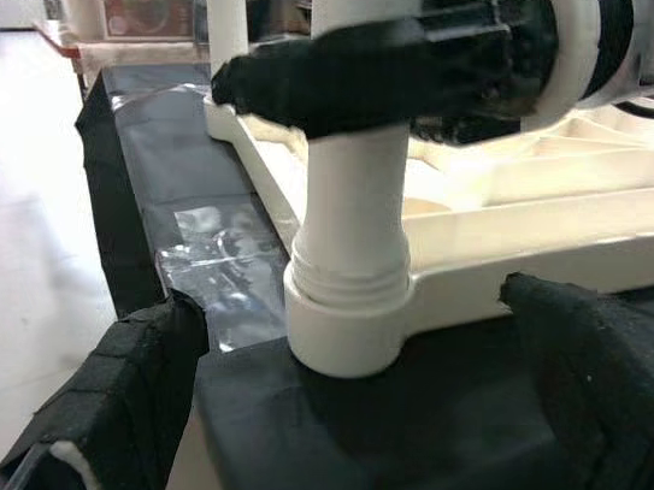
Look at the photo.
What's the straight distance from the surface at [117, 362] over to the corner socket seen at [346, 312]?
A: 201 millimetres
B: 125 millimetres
B
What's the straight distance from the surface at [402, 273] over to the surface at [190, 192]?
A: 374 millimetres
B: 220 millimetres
B
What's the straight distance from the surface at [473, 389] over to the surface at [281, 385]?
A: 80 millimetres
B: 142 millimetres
A
